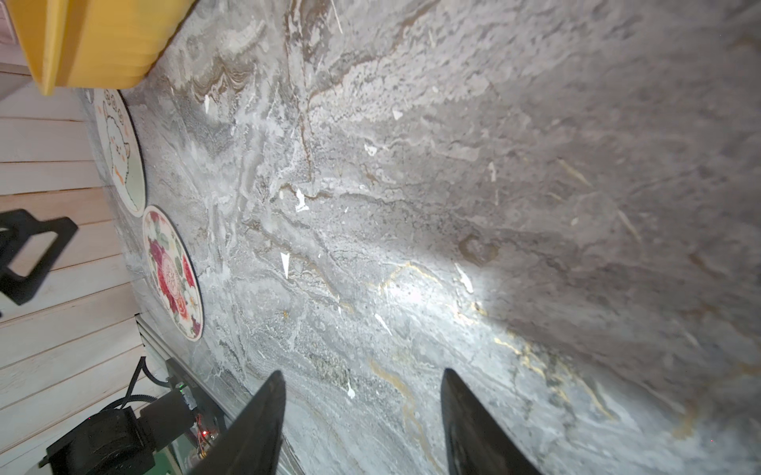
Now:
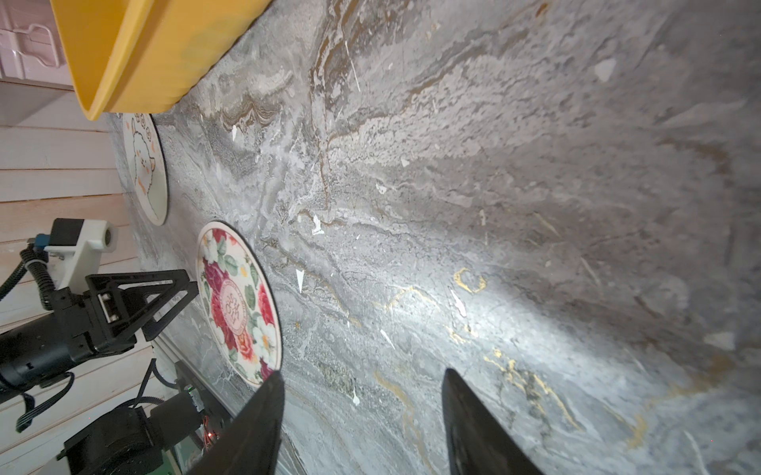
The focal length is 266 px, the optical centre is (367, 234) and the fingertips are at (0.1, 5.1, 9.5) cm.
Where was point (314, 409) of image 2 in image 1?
[308, 403]
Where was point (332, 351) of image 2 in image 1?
[323, 341]
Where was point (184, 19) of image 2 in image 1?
out of view
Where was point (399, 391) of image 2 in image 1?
[398, 382]
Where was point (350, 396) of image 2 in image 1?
[345, 389]
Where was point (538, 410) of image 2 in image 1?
[561, 397]
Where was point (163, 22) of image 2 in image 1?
out of view
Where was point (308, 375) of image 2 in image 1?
[299, 367]
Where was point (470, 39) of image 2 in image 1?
out of view
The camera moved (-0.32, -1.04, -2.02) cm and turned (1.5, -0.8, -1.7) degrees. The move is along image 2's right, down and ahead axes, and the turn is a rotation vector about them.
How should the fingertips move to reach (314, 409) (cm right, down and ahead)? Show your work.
Same point in image 1: (308, 403)
Lens distortion: small
Corrected for the turn = (308, 403) rotated by (-1.5, 0.8, 1.7) degrees = (306, 411)
Disparity in x = 306 - 314 = -8 px, too small to triangulate
Depth: about 23.8 cm
Right of the camera: about -4.7 cm
Down from the camera: about 14.6 cm
Offset = (right, down, depth) - fingertips = (-4.7, 14.6, 23.8) - (0.1, 5.1, 9.5) = (-4.8, 9.5, 14.3) cm
Between the fingers? no
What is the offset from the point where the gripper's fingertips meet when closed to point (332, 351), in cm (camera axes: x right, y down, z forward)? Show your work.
Same point in image 1: (323, 341)
Lens distortion: small
Corrected for the turn = (323, 341) rotated by (-1.5, 0.8, 1.7) degrees = (323, 348)
Disparity in x = 323 - 332 = -9 px, too small to triangulate
Depth: about 20.6 cm
Right of the camera: about -2.7 cm
Down from the camera: about 8.4 cm
Offset = (right, down, depth) - fingertips = (-2.7, 8.4, 20.6) - (0.1, 5.1, 9.5) = (-2.8, 3.3, 11.1) cm
Between the fingers? no
